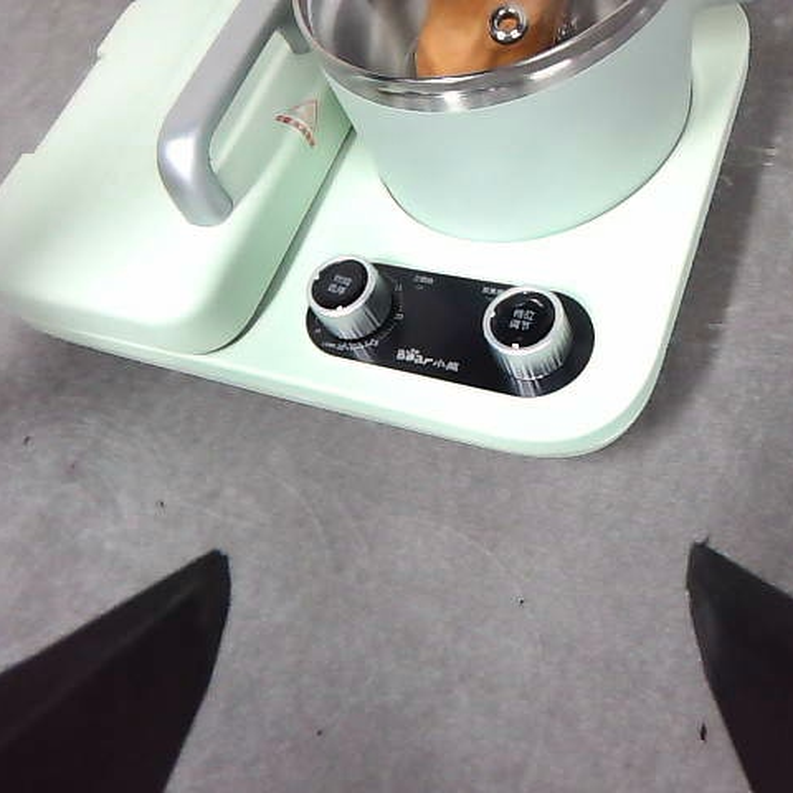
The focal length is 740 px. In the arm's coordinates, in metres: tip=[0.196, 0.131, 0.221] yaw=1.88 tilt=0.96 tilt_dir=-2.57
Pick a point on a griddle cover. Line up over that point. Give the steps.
Griddle cover: pixel (129, 213)
Where the gripper would land: (633, 728)
Offset right in the picture ≈ -0.206 m
Offset up in the picture ≈ 0.226 m
Picture right, in the arm's axes = (cos(yaw), sin(yaw)) = (cos(1.88), sin(1.88)) = (-0.304, 0.953)
Picture up, in the arm's axes = (-sin(yaw), cos(yaw)) = (-0.953, -0.304)
Move = offset right · picture right + offset up · picture up = -0.206 · (-0.304, 0.953) + 0.226 · (-0.953, -0.304) = (-0.153, -0.265) m
Target = tip + move = (0.196, 0.131) + (-0.153, -0.265) = (0.043, -0.134) m
Length of the move = √((-0.153)² + (-0.265)²) = 0.306 m
Lined up before the move (within 0.02 m)? 0.306 ≥ 0.02, so no
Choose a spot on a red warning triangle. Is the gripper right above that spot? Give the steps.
Red warning triangle: pixel (298, 118)
Where the gripper would land: (633, 728)
Offset right in the picture ≈ -0.119 m
Offset up in the picture ≈ 0.267 m
Picture right, in the arm's axes = (cos(yaw), sin(yaw)) = (cos(1.88), sin(1.88)) = (-0.304, 0.953)
Picture up, in the arm's axes = (-sin(yaw), cos(yaw)) = (-0.953, -0.304)
Move = offset right · picture right + offset up · picture up = -0.119 · (-0.304, 0.953) + 0.267 · (-0.953, -0.304) = (-0.218, -0.195) m
Target = tip + move = (0.196, 0.131) + (-0.218, -0.195) = (-0.022, -0.064) m
Length of the move = √((-0.218)² + (-0.195)²) = 0.292 m
Lined up (within 0.02 m)? 0.292 ≥ 0.02, so no
